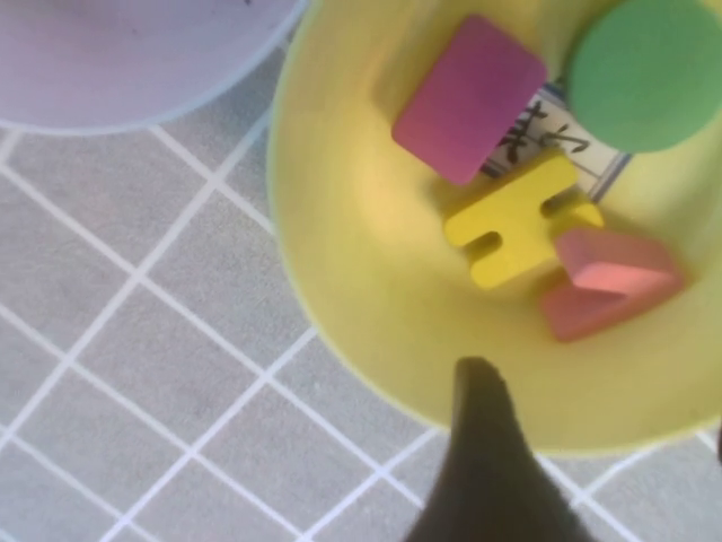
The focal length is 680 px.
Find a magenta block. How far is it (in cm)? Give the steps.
Position in the image: (468, 95)
Edges: (429, 71), (508, 129)
Size in pixels = √((508 − 429)² + (129 − 71)²) = 98 px
Actual size ≈ 2.3 cm
Distance = focal length × actual size / size in pixels = 680 × 2.3 / 98 = 16.0 cm
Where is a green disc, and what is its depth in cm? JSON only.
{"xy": [643, 73], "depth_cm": 15.2}
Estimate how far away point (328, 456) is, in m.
0.22
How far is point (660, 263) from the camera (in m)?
0.17
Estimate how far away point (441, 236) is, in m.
0.18
